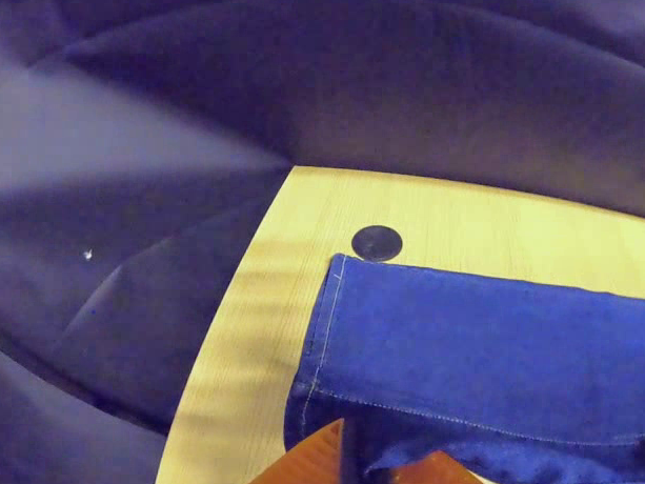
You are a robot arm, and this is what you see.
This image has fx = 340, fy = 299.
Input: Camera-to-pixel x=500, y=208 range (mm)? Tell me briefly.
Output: It's roughly 494 mm from the lens.
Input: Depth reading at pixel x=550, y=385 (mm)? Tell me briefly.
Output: About 278 mm.
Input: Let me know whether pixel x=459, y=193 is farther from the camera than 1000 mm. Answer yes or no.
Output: no
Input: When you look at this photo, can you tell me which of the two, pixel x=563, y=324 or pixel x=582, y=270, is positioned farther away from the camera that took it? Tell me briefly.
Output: Pixel x=582, y=270 is the more distant one.
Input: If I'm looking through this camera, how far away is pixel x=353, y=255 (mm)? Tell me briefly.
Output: That's 457 mm.
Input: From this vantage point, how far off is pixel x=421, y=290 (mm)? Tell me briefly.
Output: 397 mm or so.
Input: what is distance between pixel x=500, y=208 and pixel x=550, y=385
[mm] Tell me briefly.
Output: They're about 330 mm apart.
